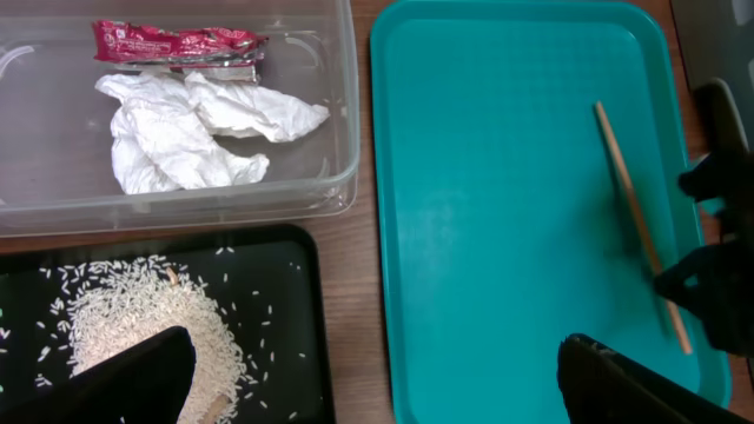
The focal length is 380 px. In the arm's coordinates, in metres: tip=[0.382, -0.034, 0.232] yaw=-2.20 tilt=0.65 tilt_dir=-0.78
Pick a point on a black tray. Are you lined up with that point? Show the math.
Black tray: at (271, 266)
Going straight down, the gripper lands at: (345, 302)
Offset right in the image ≈ -0.063 m
Offset up in the image ≈ 0.029 m
Image right, in the arm's axes = (cos(yaw), sin(yaw)) = (cos(-2.20), sin(-2.20)) = (-0.589, -0.808)
Image up, in the arm's axes = (-sin(yaw), cos(yaw)) = (0.808, -0.589)
Move = offset right × image right + offset up × image up = -0.063 × (-0.589, -0.808) + 0.029 × (0.808, -0.589) = (0.061, 0.034) m
New position = tip + move = (0.382, -0.034) + (0.061, 0.034) = (0.443, 0.000) m
Length of the move = √(0.061² + 0.034²) = 0.070 m
Lined up (within 0.02 m)? 0.070 ≥ 0.02, so no
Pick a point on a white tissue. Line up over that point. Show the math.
White tissue: at (244, 110)
Going straight down, the gripper lands at: (345, 302)
Offset right in the image ≈ -0.084 m
Offset up in the image ≈ 0.148 m
Image right, in the arm's axes = (cos(yaw), sin(yaw)) = (cos(-2.20), sin(-2.20)) = (-0.589, -0.808)
Image up, in the arm's axes = (-sin(yaw), cos(yaw)) = (0.808, -0.589)
Move = offset right × image right + offset up × image up = -0.084 × (-0.589, -0.808) + 0.148 × (0.808, -0.589) = (0.169, -0.019) m
New position = tip + move = (0.382, -0.034) + (0.169, -0.019) = (0.551, -0.053) m
Length of the move = √(0.169² + (-0.019)²) = 0.170 m
Lined up before moving (within 0.02 m)? 0.170 ≥ 0.02, so no
